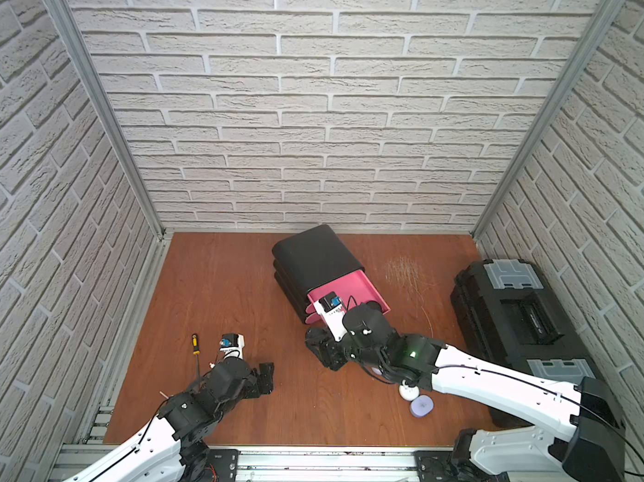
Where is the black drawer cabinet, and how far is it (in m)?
(307, 262), 0.962 m
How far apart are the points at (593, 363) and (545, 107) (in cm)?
65.6
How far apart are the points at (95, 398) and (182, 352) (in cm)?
25.2
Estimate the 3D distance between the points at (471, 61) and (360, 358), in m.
0.773
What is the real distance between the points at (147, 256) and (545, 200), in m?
1.271
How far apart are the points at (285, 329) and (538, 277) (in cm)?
69.8
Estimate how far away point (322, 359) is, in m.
0.669
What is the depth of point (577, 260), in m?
0.809
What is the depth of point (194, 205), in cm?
118.3
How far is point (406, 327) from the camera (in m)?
0.997
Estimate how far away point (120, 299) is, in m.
1.018
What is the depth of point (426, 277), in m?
1.107
